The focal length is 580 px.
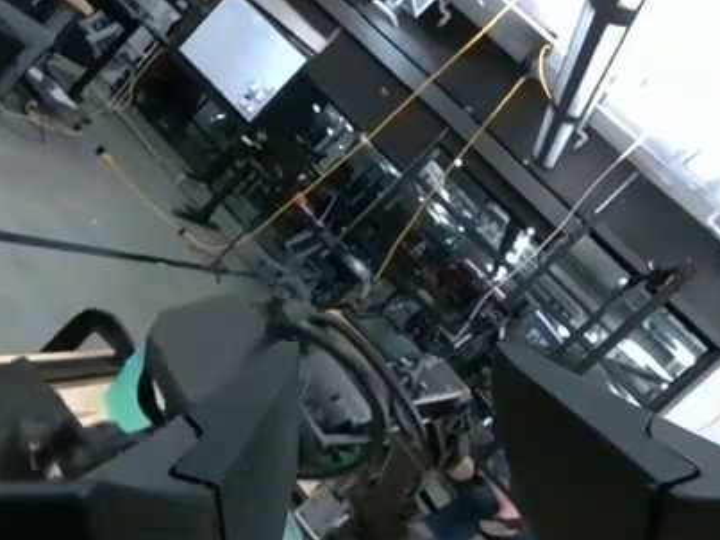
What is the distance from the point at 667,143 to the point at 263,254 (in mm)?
3402

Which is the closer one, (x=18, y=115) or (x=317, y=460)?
(x=317, y=460)

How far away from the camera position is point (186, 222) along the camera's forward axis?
463.4 centimetres

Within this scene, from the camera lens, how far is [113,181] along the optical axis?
4.059 metres

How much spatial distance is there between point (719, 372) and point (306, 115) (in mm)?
3927

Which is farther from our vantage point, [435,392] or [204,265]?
[204,265]

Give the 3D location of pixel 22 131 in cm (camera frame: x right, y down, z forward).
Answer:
(-208.3, -85.4, 349.2)

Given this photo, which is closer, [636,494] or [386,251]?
[636,494]

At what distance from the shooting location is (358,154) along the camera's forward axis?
16.051 ft

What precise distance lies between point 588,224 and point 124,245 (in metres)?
3.563

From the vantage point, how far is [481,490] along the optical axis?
2262mm

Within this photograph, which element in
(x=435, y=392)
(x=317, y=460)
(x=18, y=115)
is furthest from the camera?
(x=18, y=115)

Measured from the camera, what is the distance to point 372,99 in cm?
495.5

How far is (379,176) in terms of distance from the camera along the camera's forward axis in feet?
15.994

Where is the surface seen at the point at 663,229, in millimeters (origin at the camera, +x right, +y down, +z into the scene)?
(2478, -328, 4766)

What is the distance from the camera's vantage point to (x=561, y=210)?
15.812 feet

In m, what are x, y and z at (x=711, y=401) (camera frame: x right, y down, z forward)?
(2.732, 1.020, 4.533)

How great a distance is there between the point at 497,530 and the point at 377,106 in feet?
11.925

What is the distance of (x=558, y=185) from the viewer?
190.49 inches

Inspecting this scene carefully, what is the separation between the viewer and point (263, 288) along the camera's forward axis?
192.94 inches

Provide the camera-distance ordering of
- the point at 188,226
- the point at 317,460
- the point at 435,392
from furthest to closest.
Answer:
the point at 188,226 > the point at 435,392 > the point at 317,460

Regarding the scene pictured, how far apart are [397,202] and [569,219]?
4.639 feet

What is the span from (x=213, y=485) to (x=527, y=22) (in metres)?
5.166
